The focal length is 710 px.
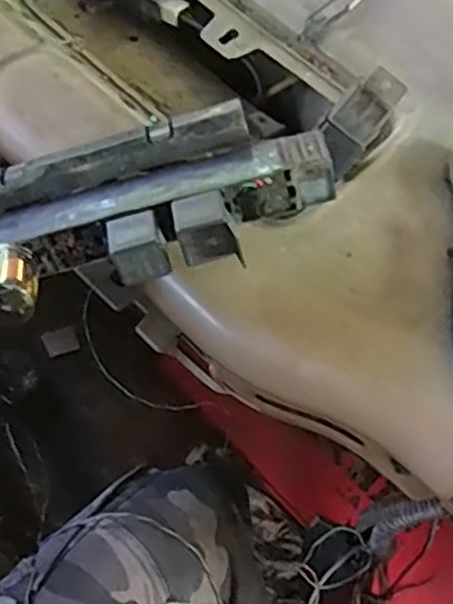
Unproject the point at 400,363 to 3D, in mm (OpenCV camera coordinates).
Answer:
(96, 35, 398)

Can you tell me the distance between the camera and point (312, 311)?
40.7 cm

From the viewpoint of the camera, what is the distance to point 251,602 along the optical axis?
558mm

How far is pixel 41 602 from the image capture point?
0.500 m

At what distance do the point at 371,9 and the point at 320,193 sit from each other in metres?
0.165

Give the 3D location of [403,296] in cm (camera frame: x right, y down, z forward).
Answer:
(10.1, -0.2, 41.5)

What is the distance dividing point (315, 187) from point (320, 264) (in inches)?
1.77

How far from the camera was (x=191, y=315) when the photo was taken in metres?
0.413

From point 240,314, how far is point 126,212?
88 millimetres

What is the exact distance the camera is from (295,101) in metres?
0.546

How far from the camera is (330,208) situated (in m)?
0.443

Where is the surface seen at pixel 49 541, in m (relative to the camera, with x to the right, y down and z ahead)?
(-0.144, 0.195, 0.556)

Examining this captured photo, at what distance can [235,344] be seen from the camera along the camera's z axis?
41.6 centimetres

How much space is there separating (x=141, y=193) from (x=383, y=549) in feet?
1.146

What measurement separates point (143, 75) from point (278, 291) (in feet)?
0.784

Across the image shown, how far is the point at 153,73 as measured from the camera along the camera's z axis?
0.557 metres

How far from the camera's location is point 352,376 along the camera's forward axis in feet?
1.305

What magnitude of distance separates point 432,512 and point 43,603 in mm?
299
